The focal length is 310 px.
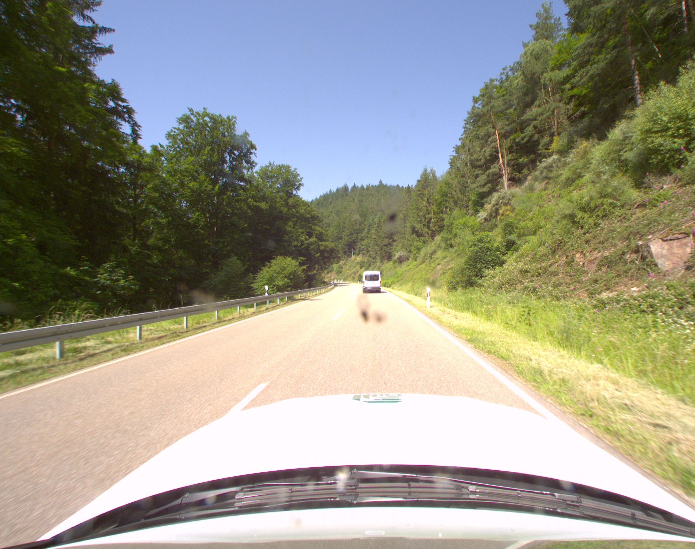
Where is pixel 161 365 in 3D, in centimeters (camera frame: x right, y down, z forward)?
(-345, 169, 607)

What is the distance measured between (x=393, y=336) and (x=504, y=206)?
99.2 feet

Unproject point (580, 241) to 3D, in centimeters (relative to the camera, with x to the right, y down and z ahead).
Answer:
(1075, -152, 1327)

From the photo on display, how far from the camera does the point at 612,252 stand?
435 inches

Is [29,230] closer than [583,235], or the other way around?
[583,235]

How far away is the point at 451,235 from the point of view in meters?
42.5

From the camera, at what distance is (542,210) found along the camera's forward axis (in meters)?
18.3

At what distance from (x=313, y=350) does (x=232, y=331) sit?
4.07 metres

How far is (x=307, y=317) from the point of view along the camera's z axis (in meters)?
12.9

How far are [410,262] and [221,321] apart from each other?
5470cm

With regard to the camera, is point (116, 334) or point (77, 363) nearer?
point (77, 363)

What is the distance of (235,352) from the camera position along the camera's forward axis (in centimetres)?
696

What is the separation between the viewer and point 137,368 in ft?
19.6

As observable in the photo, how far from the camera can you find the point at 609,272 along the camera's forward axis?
10379 millimetres

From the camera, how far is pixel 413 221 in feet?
224

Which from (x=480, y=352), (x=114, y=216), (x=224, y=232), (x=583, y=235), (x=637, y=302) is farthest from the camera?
(x=224, y=232)

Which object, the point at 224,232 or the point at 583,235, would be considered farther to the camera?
the point at 224,232

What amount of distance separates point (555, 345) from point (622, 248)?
7433mm

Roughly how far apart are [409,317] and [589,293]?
6.49 m

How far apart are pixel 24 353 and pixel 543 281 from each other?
56.8 feet

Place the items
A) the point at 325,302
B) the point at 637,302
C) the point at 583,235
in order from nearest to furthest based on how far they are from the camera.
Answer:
1. the point at 637,302
2. the point at 583,235
3. the point at 325,302

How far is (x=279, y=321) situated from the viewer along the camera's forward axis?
12.0 meters

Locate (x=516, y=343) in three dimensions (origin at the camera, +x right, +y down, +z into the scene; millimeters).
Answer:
(3916, 1567, 6750)
